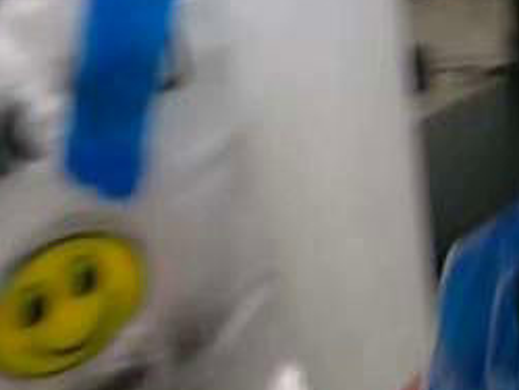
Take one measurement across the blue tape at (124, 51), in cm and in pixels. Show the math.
Actual size ≈ 5.0 cm
Edge pixels: (83, 44), (162, 59)
Size in pixels = sqrt((162 - 83)^2 + (59 - 44)^2) = 80 px
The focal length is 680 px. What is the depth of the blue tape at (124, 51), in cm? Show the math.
Distance = focal length * actual size / size in pixels = 680 * 5.0 / 80 = 42.5 cm
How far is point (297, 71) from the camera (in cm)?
62.5
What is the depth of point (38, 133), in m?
0.415
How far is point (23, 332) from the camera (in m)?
0.415
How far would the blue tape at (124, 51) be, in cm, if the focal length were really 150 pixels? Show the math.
Distance = focal length * actual size / size in pixels = 150 * 5.0 / 80 = 9.4 cm
